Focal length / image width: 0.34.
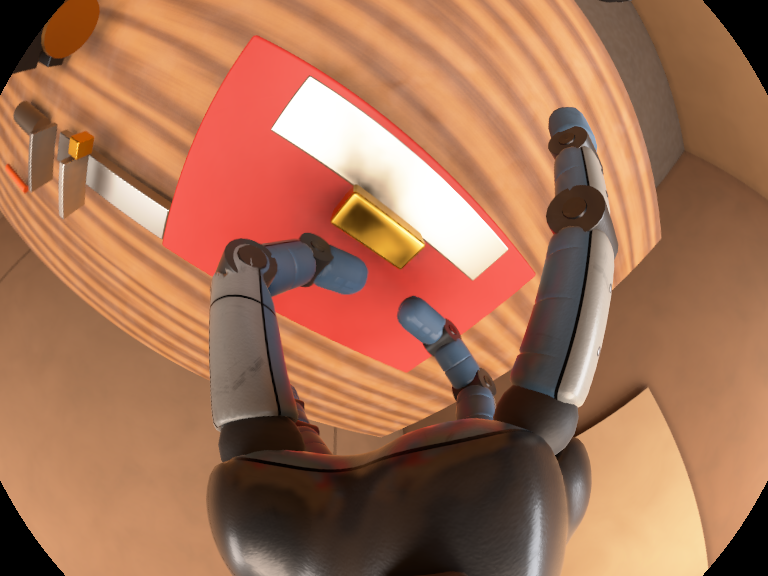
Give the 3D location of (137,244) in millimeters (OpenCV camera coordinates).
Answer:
(-343, -61, 240)

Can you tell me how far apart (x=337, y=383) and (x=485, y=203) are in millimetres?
386

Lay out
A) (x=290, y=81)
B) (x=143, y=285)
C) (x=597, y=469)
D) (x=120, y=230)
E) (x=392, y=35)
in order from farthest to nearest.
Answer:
(x=597, y=469)
(x=143, y=285)
(x=120, y=230)
(x=392, y=35)
(x=290, y=81)

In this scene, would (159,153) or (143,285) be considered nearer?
(159,153)

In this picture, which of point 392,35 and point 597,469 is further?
point 597,469

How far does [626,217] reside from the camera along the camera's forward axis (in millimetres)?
264

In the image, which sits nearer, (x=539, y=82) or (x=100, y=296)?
(x=539, y=82)

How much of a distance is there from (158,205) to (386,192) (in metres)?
0.258

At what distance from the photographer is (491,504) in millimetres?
20

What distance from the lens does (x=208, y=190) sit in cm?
12.0

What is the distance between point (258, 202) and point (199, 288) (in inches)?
10.02

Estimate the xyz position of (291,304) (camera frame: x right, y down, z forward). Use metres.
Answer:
(-0.066, 0.012, 0.178)

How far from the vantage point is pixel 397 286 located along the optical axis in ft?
0.571

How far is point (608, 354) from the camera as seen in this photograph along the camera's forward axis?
100.1cm

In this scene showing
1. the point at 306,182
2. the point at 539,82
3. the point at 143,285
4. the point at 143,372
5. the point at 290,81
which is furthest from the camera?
the point at 143,372

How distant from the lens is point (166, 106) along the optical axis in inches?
5.91

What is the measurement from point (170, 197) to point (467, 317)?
33.8cm

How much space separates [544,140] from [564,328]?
0.889 ft

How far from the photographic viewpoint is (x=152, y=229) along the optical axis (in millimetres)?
211

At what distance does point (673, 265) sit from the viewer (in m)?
0.796

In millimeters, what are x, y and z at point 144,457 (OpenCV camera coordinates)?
(-1112, 787, 637)

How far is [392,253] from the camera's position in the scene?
14.1 centimetres

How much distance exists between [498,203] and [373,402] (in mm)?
444
